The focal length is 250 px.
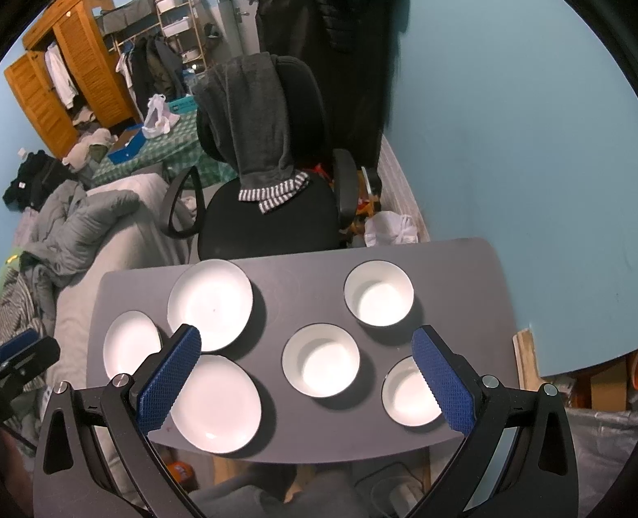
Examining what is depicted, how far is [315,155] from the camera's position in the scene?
32.28 inches

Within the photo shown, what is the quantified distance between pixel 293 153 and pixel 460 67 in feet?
1.99

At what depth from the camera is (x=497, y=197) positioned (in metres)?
0.41

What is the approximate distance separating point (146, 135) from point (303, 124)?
1.29 metres

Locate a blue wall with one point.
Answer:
(522, 156)

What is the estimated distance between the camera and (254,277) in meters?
0.45

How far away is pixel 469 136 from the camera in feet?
1.49

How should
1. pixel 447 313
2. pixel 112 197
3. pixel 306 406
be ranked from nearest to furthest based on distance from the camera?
pixel 306 406 < pixel 447 313 < pixel 112 197

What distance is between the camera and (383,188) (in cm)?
122.7

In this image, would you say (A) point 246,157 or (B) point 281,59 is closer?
(B) point 281,59

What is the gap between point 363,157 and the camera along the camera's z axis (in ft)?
3.87

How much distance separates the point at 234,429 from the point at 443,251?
496mm

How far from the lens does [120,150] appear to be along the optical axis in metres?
1.15

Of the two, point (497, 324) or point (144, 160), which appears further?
point (144, 160)

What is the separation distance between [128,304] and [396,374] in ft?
1.80

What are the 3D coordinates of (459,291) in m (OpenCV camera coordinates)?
(0.265, 0.060, 0.418)

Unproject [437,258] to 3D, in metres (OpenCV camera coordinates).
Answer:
(0.230, -0.001, 0.452)

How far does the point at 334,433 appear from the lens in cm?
32.2
